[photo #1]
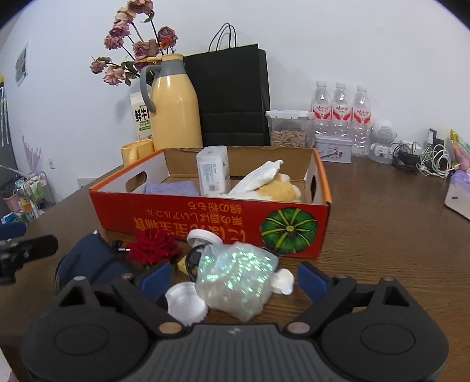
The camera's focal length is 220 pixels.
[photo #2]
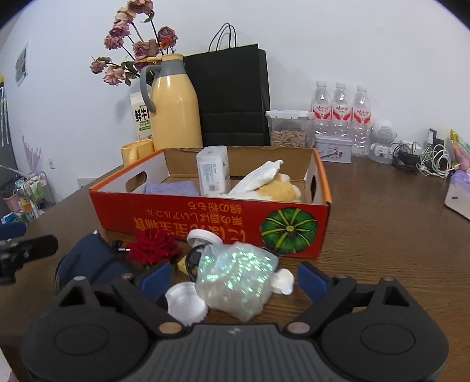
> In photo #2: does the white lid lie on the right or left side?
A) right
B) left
A
